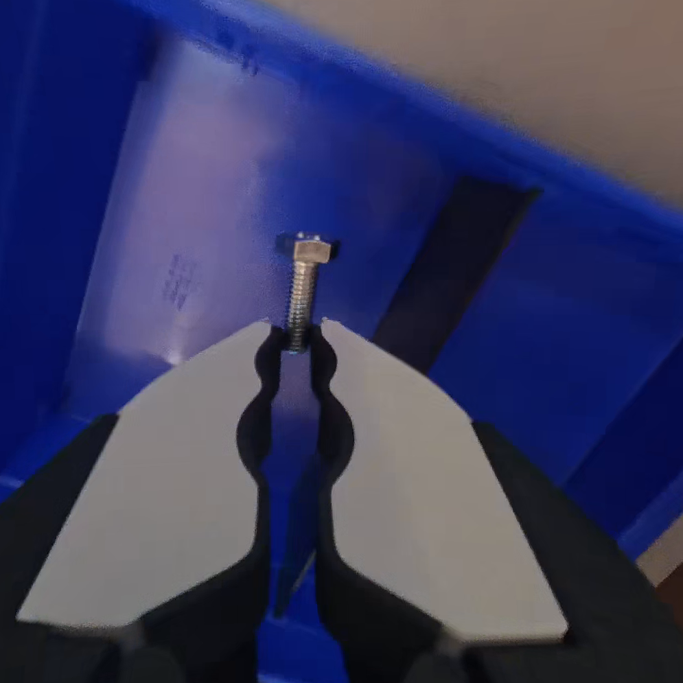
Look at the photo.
Query: depth check: the spot at pixel 101,39 vs the spot at pixel 319,639, which is farther
a) the spot at pixel 101,39
b) the spot at pixel 319,639
Result: b)
Query: Find the distance between the spot at pixel 399,181 and the camera.
a) 66 mm
b) 124 mm
c) 232 mm
Result: c)
Query: Please tell me whether the spot at pixel 16,474 or the spot at pixel 53,225 is farther from the camera.
a) the spot at pixel 53,225
b) the spot at pixel 16,474
Result: b)
Query: Determine whether the spot at pixel 329,94 is located at a distance greater than 100 mm from the camera.
a) No
b) Yes
Result: b)
Query: Estimate the camera's range to the spot at pixel 434,25.
a) 421 mm
b) 213 mm
Result: b)
Query: Please determine how far apart the spot at pixel 53,225 and the spot at pixel 399,181 are.
a) 270 mm
b) 32 mm
c) 133 mm
d) 66 mm
Result: c)
